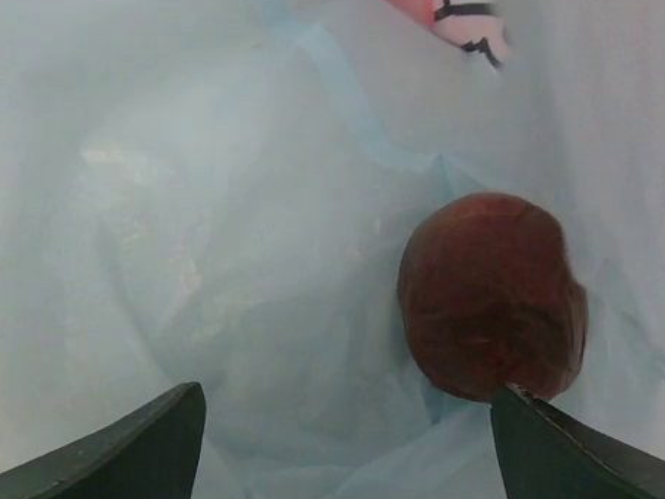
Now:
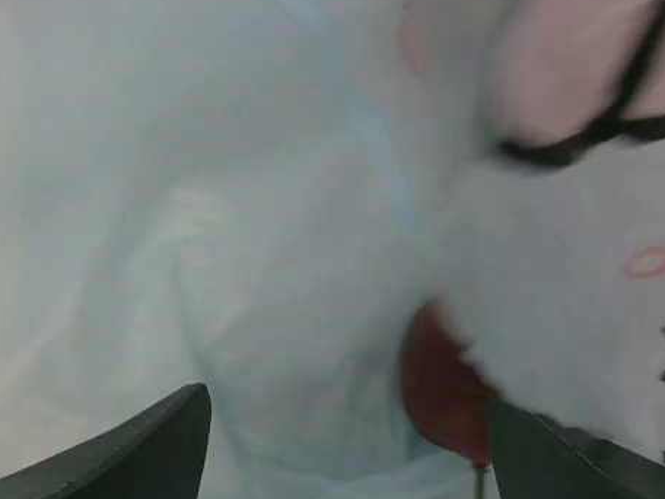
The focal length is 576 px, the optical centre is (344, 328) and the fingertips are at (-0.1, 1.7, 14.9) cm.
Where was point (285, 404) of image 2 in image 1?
[273, 379]
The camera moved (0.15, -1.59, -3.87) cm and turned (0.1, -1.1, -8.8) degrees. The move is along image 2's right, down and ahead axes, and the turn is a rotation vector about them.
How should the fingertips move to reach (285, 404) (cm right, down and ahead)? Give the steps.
Same point in image 1: (273, 379)
Lens distortion: small
Without the rotation = (273, 379) rotated by (-0.1, 1.1, 8.8) degrees = (277, 369)
Shift in y = 369 - 404 = -35 px
Pixels from centre = 369 - 328 = 41 px
Depth = (focal length × move down - pixels from centre × move ahead) / shift = (576 × (-1.59) - 41 × (-3.87)) / (-35) = (-915.84 - (-158.67)) / (-35) = -757.17 / (-35) = 21.6 cm
Right of the camera = (x - centre x) × depth / focal length = (285 - 344) × 21.6 / 576 = -2.2 cm
Down from the camera = (y - centre y) × depth / focal length = (404 - 328) × 21.6 / 576 = 2.9 cm
From the fingertips = (right, down, depth) - fingertips = (-2.2, 2.9, 21.6) - (-0.1, 1.7, 14.9) = (-2.1, 1.2, 6.7) cm
Between the fingers? no
